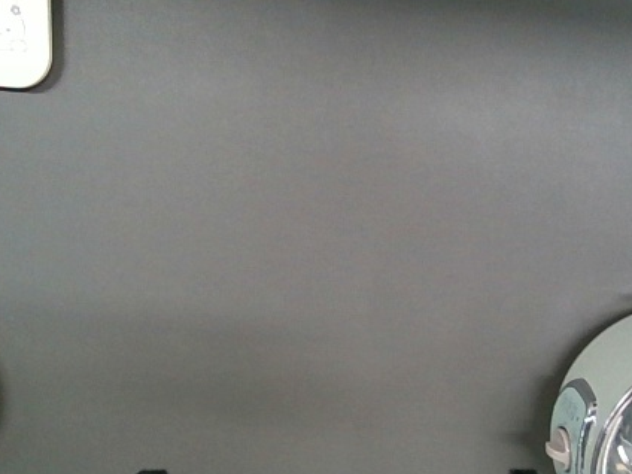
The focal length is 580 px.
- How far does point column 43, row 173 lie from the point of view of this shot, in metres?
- Close to 0.63 metres.
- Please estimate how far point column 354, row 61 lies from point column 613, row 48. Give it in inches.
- About 10 inches.
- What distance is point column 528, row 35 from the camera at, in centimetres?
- Close to 55 centimetres.
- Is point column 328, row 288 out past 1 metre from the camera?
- no
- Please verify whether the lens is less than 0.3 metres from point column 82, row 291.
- no
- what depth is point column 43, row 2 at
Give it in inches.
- Roughly 24 inches from the viewpoint.
